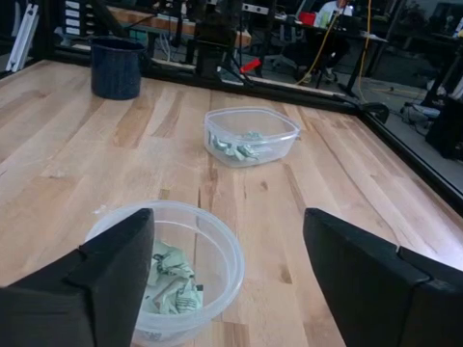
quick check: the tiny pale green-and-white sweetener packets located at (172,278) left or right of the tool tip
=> left
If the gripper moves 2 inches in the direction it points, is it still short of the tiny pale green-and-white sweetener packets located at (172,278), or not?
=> yes
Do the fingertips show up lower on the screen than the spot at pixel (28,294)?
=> no
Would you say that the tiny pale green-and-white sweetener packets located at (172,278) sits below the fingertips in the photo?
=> yes
